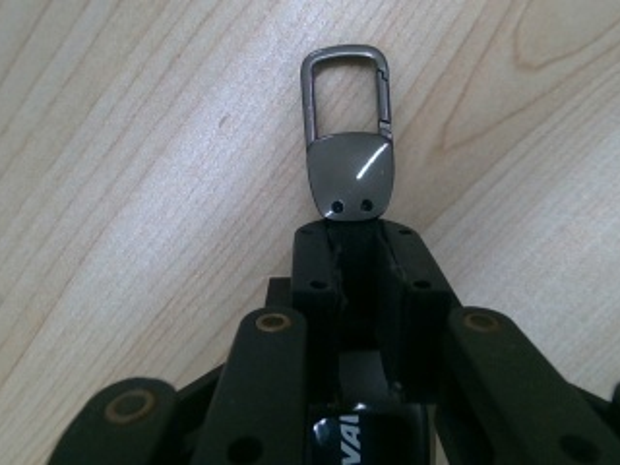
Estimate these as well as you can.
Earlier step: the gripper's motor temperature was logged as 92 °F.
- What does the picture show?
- A black robotic gripper is at a shiny dark metal clip lying on a light wooden surface.
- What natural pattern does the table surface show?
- Woodgrain
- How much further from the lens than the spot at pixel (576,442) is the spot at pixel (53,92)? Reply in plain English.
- Seen from the camera, the spot at pixel (53,92) lies further off than the spot at pixel (576,442) by about 2.5 inches.
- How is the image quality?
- The image is somewhat soft and grainy, with a pale glare on the surface.
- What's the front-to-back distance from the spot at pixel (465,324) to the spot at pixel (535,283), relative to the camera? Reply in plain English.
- Depth-wise, the spot at pixel (535,283) exceeds the spot at pixel (465,324) by 1.8 inches.
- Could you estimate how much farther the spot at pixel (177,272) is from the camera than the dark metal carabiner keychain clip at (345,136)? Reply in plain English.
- The front-to-back separation from the dark metal carabiner keychain clip at (345,136) back to the spot at pixel (177,272) is 1.2 inches.
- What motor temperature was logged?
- 92 °F
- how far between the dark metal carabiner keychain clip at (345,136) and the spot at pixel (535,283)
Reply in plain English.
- A straight line from the dark metal carabiner keychain clip at (345,136) to the spot at pixel (535,283) would be 2.9 inches long.
